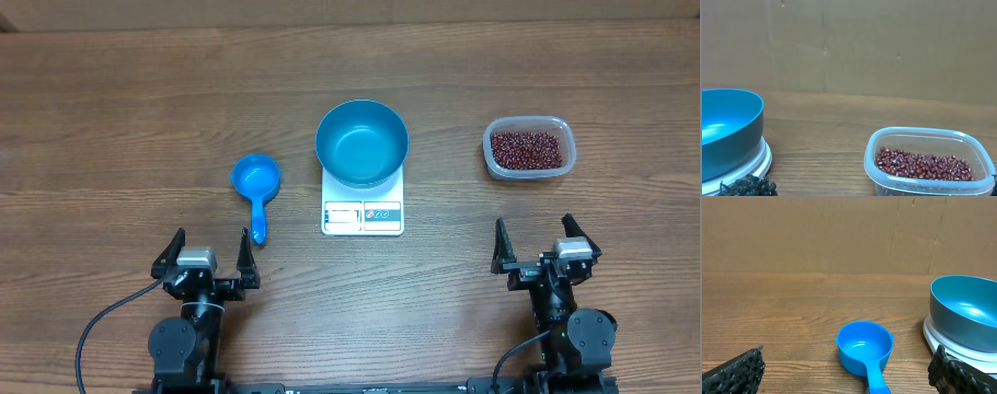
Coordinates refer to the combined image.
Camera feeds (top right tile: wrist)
What about the teal bowl seen at (706, 132), within 20 centimeters of the jaw tips? Return a boolean. Answer: false
